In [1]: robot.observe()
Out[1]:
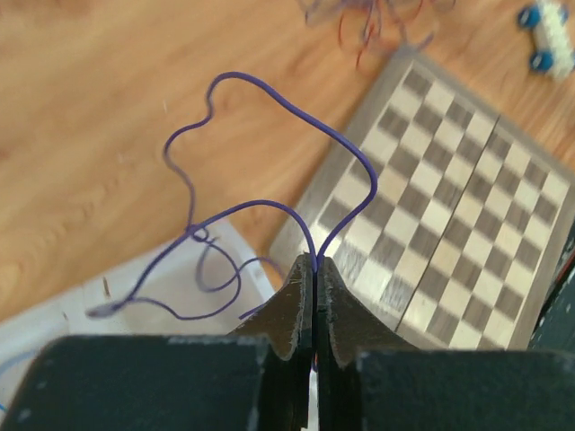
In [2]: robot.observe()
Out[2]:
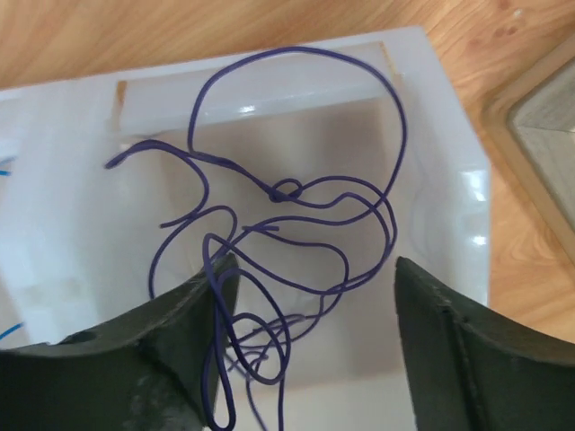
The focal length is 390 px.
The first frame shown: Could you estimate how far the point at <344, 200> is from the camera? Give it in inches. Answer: The depth is 14.8 inches.
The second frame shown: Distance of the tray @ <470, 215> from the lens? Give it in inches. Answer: About 4.0 inches.
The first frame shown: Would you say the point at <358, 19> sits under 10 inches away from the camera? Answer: No.
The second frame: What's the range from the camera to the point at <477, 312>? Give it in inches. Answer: It's roughly 3.5 inches from the lens.
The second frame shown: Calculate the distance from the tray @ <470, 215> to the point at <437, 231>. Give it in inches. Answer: About 0.6 inches.
